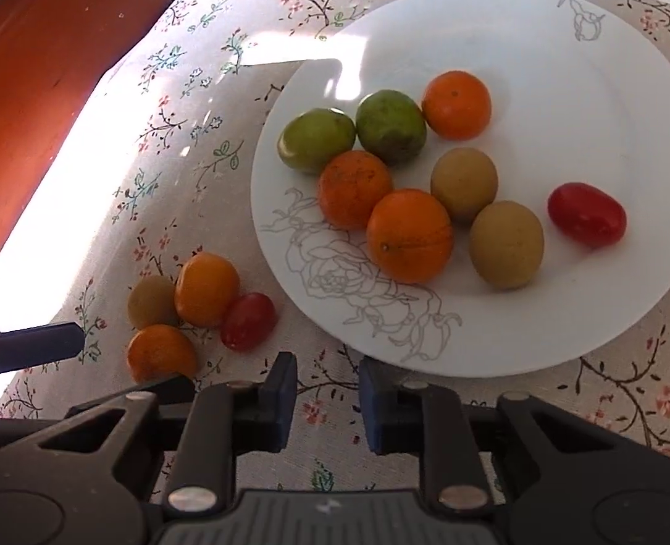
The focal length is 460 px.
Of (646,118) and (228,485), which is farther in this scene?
(646,118)

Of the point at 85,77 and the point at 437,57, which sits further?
the point at 85,77

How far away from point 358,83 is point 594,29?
0.407 feet

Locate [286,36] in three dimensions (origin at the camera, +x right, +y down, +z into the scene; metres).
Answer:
(-0.031, -0.153, 0.270)

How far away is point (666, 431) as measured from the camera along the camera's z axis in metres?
0.12

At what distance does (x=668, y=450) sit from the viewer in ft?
0.39

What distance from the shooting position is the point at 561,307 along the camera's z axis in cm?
14.6

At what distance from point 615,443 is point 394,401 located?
0.05 meters

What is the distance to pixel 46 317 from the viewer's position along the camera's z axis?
0.26 metres

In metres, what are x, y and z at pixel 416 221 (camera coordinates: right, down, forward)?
(0.028, -0.017, 0.153)

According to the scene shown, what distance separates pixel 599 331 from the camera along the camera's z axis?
5.27 inches

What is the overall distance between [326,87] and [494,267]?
0.13 meters

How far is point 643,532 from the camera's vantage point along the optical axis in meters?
0.04

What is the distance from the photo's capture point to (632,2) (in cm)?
18.2

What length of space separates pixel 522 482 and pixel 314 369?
118 millimetres

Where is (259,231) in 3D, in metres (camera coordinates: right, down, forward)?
(-0.033, -0.018, 0.200)

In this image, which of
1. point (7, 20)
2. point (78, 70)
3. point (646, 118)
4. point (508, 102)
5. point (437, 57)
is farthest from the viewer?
point (78, 70)

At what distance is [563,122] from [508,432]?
149 mm

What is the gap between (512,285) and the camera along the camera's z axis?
0.15 m

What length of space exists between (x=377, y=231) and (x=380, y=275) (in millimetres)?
23

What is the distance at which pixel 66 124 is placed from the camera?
0.34 meters

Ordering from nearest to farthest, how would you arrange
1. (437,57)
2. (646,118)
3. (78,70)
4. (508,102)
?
(646,118)
(508,102)
(437,57)
(78,70)
